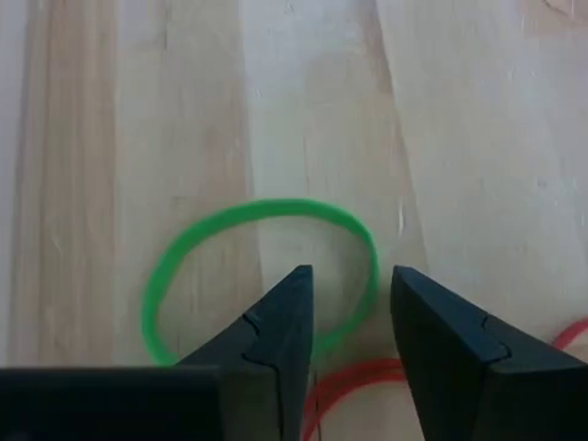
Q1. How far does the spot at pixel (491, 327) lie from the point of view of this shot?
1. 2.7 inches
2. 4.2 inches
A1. 1

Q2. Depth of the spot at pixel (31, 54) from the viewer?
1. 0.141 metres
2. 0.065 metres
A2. 1

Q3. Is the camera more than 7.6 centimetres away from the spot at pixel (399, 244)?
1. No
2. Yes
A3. 2

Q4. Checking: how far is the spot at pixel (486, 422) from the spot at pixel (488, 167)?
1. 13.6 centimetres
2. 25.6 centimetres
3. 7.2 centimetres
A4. 3

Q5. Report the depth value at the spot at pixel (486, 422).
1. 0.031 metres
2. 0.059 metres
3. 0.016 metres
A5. 2

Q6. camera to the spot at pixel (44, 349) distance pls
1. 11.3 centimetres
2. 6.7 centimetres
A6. 1

